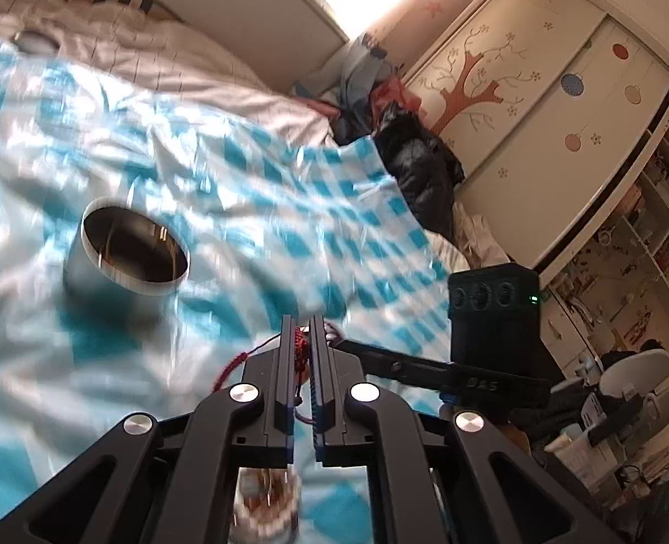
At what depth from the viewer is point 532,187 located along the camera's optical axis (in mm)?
1472

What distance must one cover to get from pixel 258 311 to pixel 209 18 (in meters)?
1.032

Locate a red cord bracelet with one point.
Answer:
[231,366]

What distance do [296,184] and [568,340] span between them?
1.608 m

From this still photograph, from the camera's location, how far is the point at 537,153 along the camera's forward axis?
4.724 ft

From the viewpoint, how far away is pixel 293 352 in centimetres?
10.3

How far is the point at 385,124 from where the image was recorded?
107.0cm

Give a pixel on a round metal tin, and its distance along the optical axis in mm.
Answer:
(128, 252), 260 mm

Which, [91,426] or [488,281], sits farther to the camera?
[488,281]

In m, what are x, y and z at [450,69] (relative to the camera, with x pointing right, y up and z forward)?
(0.687, 1.112, 1.604)

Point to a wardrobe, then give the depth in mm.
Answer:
(538, 72), 1363 mm

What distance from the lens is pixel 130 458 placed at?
0.171 feet

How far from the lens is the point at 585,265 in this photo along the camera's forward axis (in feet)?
4.825

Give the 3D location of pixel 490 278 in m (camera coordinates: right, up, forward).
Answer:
(0.116, -0.007, 0.235)

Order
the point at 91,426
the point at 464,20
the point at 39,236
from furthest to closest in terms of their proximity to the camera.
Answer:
1. the point at 464,20
2. the point at 39,236
3. the point at 91,426

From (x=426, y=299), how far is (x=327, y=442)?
2.454ft

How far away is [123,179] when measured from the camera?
0.327 m

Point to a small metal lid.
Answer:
(33,40)

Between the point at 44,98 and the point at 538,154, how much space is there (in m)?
1.869

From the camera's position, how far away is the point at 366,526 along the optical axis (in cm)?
22.5

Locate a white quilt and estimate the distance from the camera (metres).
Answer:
(167, 50), 0.656 metres
